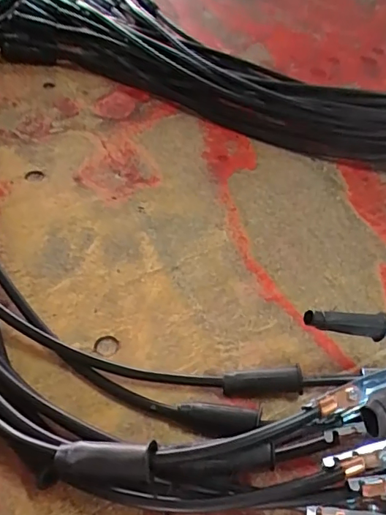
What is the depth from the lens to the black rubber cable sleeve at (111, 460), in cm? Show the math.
Edge pixels: (53, 463), (150, 462)
Physical size across the line of sight ≈ 6.0 cm
Size in pixels = √((150 - 53)² + (463 - 462)²) = 97 px
Focal length ≈ 480 px
Depth = focal length · physical size / size in pixels = 480 · 6.0 / 97 = 29.7 cm
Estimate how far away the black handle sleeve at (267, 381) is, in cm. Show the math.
Edge pixels: (222, 387), (303, 378)
Physical size across the line of sight ≈ 6.4 cm
Size in pixels = √((303 - 222)² + (387 - 378)²) = 81 px
Depth = focal length · physical size / size in pixels = 480 · 6.4 / 81 = 37.9 cm
